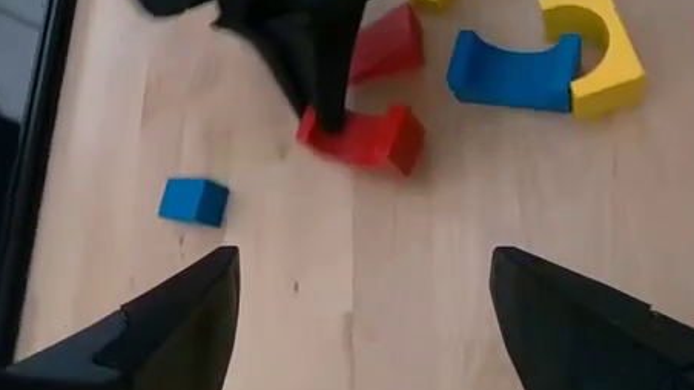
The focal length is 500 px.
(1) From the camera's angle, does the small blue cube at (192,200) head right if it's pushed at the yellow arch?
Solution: yes
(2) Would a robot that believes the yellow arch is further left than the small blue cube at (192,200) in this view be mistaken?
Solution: yes
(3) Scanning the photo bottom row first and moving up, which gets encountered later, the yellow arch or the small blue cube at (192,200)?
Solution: the yellow arch
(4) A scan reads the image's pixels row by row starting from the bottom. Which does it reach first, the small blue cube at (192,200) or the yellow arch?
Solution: the small blue cube
